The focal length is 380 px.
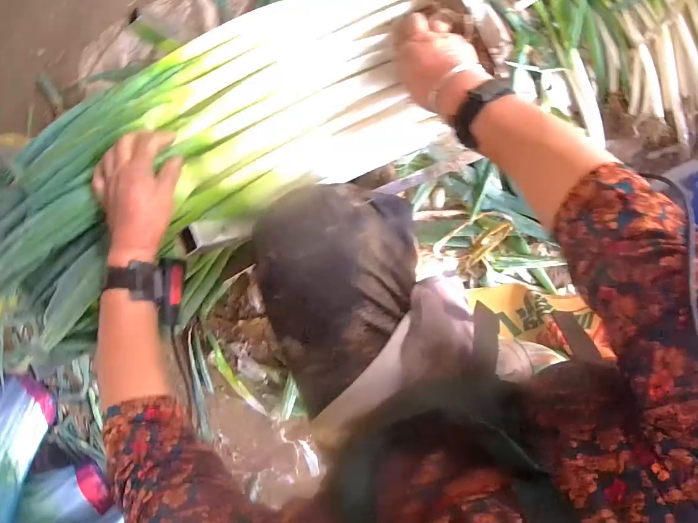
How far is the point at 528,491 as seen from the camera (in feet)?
0.581

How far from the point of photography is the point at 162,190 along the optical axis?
35.5 centimetres

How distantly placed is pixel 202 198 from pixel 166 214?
0.061 metres

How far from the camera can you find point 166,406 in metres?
0.298

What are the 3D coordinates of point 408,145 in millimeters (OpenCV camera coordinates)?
(69, -142, 448)

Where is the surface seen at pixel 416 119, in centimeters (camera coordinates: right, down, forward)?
(7.3, -16.8, 42.4)

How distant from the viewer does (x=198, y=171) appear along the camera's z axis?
40.0 cm

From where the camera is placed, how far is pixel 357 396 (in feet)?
1.043

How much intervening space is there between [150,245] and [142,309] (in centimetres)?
6.3

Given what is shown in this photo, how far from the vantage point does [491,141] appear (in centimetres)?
29.3

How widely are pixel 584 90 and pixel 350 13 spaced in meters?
0.510

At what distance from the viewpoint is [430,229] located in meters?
0.700

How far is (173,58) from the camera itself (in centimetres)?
40.0

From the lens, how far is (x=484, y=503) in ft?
0.520

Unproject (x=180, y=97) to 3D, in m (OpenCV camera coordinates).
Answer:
(-0.208, -0.181, 0.386)
